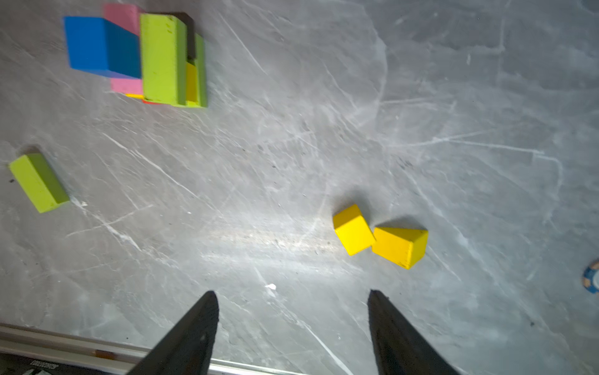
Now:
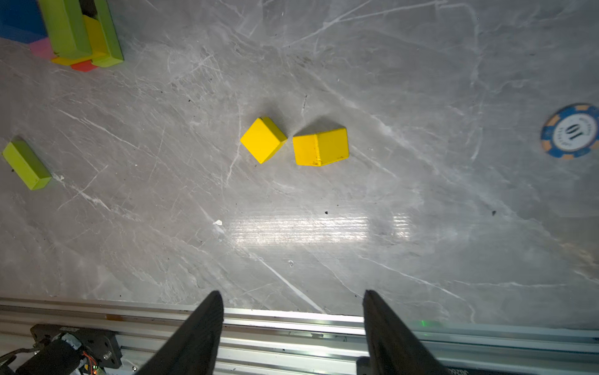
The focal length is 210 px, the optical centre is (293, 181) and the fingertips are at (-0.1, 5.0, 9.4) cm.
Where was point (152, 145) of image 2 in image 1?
[216, 198]
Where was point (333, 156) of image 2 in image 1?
[415, 257]
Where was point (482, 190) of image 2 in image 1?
[528, 305]
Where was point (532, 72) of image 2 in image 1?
[591, 225]
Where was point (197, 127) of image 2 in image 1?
[275, 193]
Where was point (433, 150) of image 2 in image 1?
[498, 266]
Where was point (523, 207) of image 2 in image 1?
[555, 323]
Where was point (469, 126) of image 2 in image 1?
[533, 254]
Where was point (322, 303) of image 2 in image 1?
[359, 374]
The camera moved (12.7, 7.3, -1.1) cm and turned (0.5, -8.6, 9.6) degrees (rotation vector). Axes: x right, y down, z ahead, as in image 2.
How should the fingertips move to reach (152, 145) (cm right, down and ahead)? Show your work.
In image 1: (216, 198)
Lens distortion: small
With the camera's turn undone = (216, 198) rotated by (-0.5, 8.6, -9.6) degrees = (254, 209)
Disparity in x = 254 − 152 = 102 px
Pixels from centre = 254 − 293 = -39 px
Depth = (focal length × move right − pixels from centre × move ahead) / disparity = (210 × 12.7 − (-39) × (-1.1)) / 102 = (2667 − 42.9) / 102 = 2624.1 / 102 = 25.7 cm
Right of the camera ≈ -17.1 cm
Down from the camera ≈ -4.2 cm
Offset = (right, down, depth) − fingertips = (-17.1, -4.2, 25.7) − (-0.1, 5.0, 9.4) = (-17.0, -9.2, 16.3) cm
Would the fingertips close on that exact spot? no
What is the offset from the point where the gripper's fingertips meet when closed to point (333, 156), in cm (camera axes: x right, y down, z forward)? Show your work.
In image 1: (415, 257)
Lens distortion: small
With the camera's turn undone = (415, 257) rotated by (-0.5, 8.6, -9.6) degrees = (475, 241)
Disparity in x = 475 − 333 = 142 px
Pixels from centre = 475 − 293 = 182 px
Depth = (focal length × move right − pixels from centre × move ahead) / disparity = (210 × 12.7 − 182 × (-1.1)) / 142 = (2667 − (-200.2)) / 142 = 2867.2 / 142 = 20.2 cm
Right of the camera = (x − centre x) × depth / focal length = (333 − 293) × 20.2 / 210 = 3.8 cm
Down from the camera = (y − centre y) × depth / focal length = (156 − 181) × 20.2 / 210 = -2.4 cm
Offset = (right, down, depth) − fingertips = (3.8, -2.4, 20.2) − (-0.1, 5.0, 9.4) = (3.9, -7.4, 10.8) cm
Would the fingertips close on that exact spot? no
